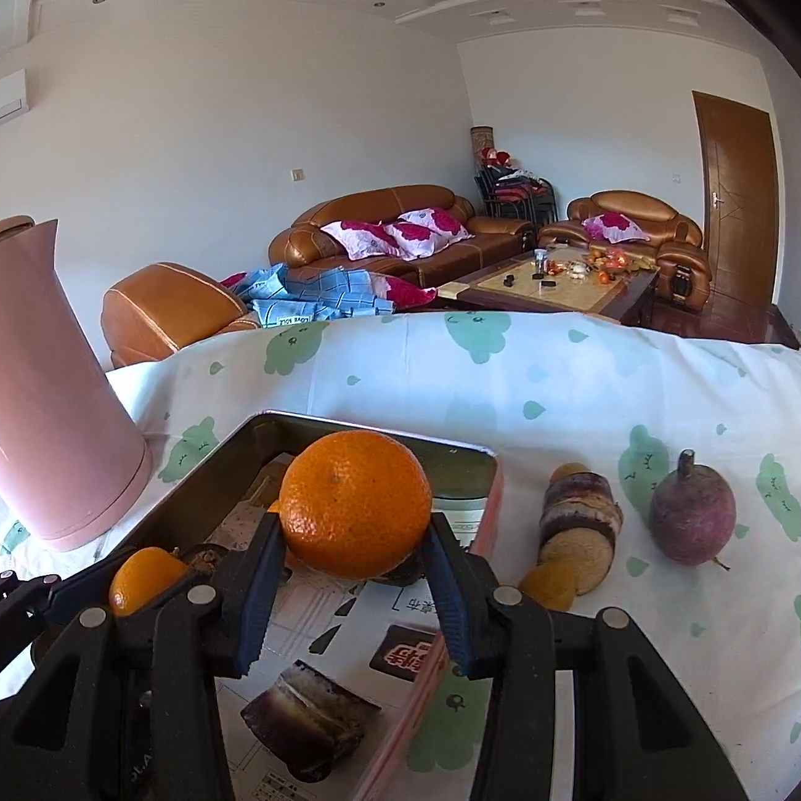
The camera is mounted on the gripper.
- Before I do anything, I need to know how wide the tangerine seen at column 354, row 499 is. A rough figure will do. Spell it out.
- four centimetres
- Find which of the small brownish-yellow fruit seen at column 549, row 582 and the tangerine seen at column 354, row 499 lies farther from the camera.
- the small brownish-yellow fruit
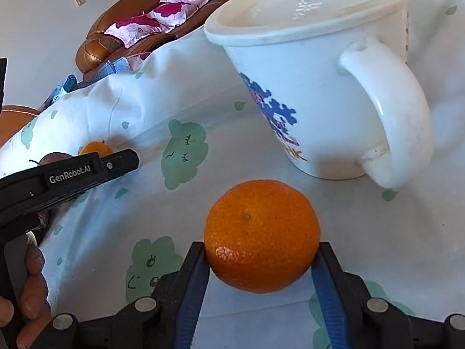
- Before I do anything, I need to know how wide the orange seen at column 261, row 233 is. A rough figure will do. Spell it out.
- four centimetres
